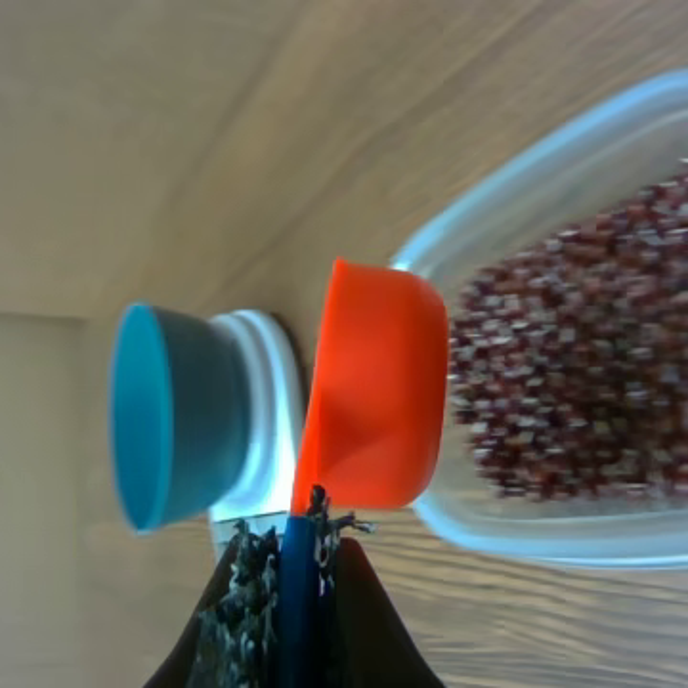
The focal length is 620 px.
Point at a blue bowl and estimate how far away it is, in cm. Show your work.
Position in the image: (178, 411)
Edges: (179, 314), (179, 518)
Span in the image = 518 − 314 = 204 px
True span ≈ 13.8 cm
Distance = focal length × true span ÷ span in the image = 620 × 13.8 ÷ 204 = 41.9 cm
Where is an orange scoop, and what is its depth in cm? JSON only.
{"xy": [373, 421], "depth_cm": 13.1}
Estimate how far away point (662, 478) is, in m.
0.172
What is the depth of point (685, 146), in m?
0.169
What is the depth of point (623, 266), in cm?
19.6
